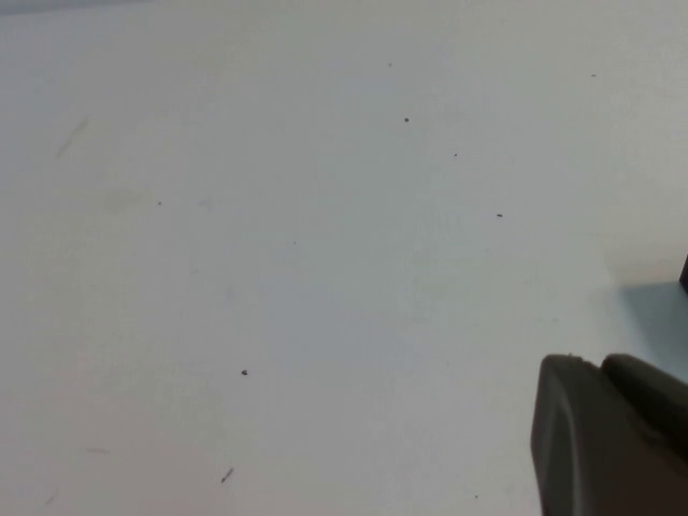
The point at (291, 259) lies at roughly 33.9 centimeters from the camera.
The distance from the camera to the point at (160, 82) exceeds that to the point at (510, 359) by 21.9 centimeters.
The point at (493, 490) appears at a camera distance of 23.7 centimeters.
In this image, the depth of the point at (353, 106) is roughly 43.8 centimeters.
